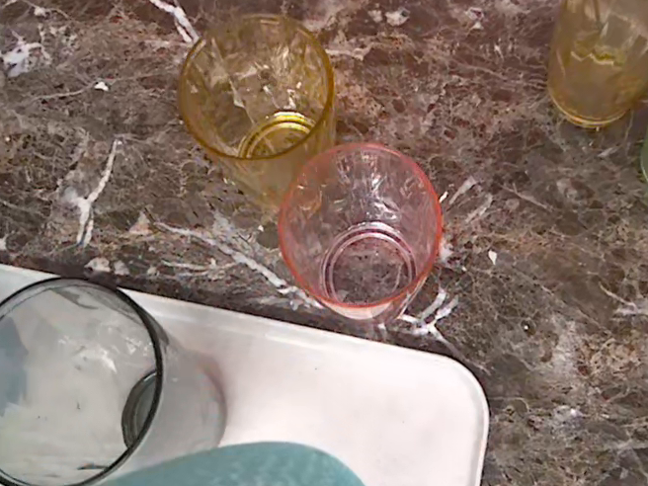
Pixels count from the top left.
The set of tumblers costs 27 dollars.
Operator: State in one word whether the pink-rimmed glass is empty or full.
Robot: Empty
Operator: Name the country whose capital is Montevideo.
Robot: Uruguay
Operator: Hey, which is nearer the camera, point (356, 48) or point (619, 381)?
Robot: point (619, 381)
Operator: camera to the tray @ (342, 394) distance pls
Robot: 40 cm
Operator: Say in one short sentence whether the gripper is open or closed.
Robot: I can't tell whether the gripper is open or closed, because its jaws aren't clearly visible.
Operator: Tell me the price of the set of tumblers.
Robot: 27 dollars
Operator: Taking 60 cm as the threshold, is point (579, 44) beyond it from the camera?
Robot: nope
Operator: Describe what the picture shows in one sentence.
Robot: Several tinted drinking glasses stand on a brown marbled surface, with a grey-tinted glass and part of a teal object over a white tray in the lower left.
